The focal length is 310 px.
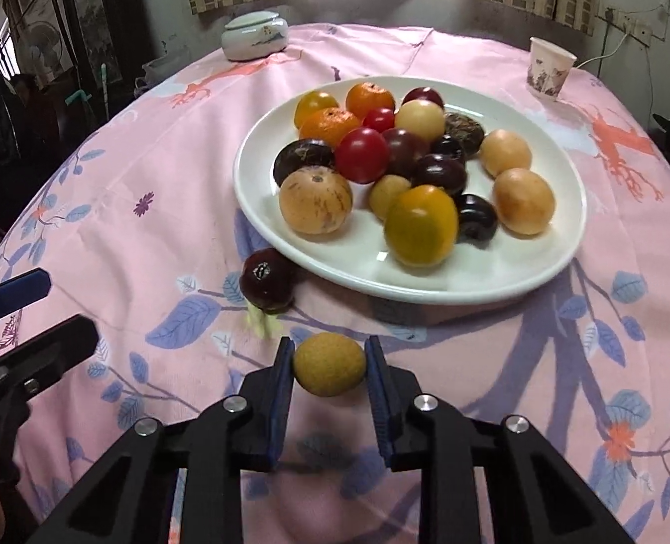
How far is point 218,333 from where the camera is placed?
0.516 ft

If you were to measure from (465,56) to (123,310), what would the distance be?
581 mm

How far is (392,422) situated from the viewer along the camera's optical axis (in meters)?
0.07

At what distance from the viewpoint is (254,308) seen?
0.17 m

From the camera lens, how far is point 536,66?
28.0 centimetres

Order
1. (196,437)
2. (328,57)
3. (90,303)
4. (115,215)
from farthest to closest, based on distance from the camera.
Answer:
(328,57) → (115,215) → (90,303) → (196,437)

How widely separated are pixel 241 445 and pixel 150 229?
208 mm

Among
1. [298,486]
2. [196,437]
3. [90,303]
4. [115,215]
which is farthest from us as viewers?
[115,215]

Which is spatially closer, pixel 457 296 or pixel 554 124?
pixel 457 296

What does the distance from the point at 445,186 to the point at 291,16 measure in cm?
123.8

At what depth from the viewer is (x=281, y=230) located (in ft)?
0.56

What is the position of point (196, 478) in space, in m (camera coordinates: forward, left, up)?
(0.048, 0.029, -0.043)

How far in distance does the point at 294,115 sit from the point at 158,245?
15.4cm

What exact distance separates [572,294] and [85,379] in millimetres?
318

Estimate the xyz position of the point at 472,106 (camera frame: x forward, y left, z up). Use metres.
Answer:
(0.243, -0.133, 0.160)

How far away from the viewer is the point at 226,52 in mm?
459

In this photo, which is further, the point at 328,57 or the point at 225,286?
the point at 328,57

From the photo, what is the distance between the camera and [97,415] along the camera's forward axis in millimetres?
127

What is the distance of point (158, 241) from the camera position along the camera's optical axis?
204 mm

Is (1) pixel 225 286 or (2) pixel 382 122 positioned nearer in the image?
(1) pixel 225 286

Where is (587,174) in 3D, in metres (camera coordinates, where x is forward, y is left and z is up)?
(0.207, -0.241, 0.092)

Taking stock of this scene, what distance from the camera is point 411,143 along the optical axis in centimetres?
17.7

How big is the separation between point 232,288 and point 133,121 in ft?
1.28
